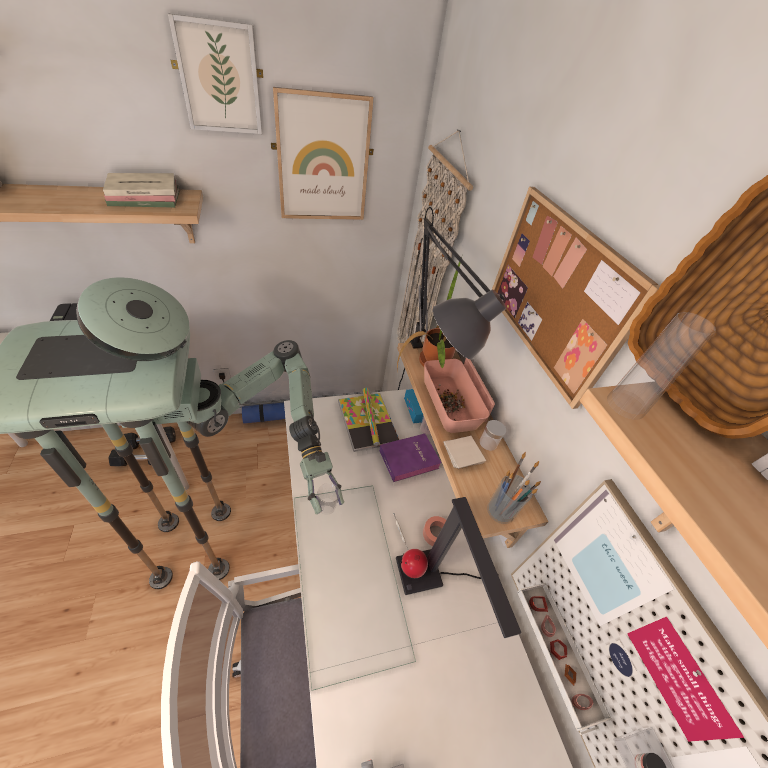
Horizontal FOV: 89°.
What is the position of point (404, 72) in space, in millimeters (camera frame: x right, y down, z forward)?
(77, -1163, 1464)

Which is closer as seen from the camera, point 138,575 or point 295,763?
point 295,763

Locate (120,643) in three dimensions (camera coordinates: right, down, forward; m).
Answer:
(-1.107, 1.090, 1.648)

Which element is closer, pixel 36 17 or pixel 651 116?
pixel 651 116

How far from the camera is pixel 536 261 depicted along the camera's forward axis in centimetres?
100.4

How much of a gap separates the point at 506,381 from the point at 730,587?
0.816 metres

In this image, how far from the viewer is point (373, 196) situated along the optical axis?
1.766 m

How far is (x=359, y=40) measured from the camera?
1.368 meters

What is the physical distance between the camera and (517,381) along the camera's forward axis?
1.146 m

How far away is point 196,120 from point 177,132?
86 mm

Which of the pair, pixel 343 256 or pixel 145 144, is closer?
pixel 145 144

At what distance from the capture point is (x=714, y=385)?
578 mm

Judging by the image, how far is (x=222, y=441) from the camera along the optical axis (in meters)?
2.391

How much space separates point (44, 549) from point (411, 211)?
2367mm

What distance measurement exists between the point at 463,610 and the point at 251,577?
675 mm

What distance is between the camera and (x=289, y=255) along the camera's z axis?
1872 mm

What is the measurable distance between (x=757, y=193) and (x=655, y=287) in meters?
0.200

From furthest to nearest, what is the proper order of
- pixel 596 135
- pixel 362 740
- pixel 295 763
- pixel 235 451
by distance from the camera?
1. pixel 235 451
2. pixel 295 763
3. pixel 362 740
4. pixel 596 135

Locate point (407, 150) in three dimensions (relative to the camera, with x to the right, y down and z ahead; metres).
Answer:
(0.100, -0.989, 1.661)

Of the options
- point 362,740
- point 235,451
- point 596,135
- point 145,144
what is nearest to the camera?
point 596,135

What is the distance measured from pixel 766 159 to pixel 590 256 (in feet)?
1.024

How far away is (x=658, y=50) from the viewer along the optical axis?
663 millimetres

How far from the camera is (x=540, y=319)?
39.70 inches
